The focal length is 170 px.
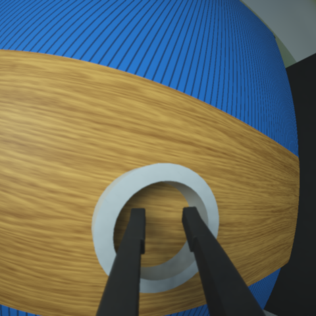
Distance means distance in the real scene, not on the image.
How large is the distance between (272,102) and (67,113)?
333 millimetres

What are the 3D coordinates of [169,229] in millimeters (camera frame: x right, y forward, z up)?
(10, 137, -62)

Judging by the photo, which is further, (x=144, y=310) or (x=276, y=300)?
(x=276, y=300)

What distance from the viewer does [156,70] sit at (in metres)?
0.15

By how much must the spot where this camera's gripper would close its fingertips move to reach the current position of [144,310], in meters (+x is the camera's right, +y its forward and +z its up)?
(-0.015, 0.002, -0.105)

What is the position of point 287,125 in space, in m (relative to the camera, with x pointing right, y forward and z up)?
(0.277, 0.282, 0.067)

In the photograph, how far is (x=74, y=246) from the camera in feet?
0.34

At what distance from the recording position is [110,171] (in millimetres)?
123

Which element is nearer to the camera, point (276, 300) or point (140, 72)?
point (140, 72)

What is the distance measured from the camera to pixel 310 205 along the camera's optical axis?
349 millimetres

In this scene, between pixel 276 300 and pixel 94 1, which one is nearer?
pixel 94 1

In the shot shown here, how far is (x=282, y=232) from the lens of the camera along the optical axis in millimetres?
228

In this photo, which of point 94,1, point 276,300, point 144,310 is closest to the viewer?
point 144,310

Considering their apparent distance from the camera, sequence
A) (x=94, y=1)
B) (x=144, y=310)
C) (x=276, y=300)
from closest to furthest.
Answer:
(x=144, y=310), (x=94, y=1), (x=276, y=300)

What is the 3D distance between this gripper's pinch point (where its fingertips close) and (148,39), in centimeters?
18.0

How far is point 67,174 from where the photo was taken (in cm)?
11.0

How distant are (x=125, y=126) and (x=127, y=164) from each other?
0.03m

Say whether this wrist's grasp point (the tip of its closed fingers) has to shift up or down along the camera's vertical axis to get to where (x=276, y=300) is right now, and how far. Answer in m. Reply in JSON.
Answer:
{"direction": "down", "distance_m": 0.388}

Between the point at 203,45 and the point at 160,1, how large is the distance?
10.4 centimetres

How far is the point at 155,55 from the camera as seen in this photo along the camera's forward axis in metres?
0.16

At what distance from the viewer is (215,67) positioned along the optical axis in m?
0.20

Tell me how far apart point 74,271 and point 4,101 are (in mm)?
147

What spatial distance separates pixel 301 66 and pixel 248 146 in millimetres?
706

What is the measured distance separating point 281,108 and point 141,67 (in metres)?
0.30

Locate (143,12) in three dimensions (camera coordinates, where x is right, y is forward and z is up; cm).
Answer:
(-1.6, 16.3, 19.1)

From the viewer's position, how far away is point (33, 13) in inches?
4.05
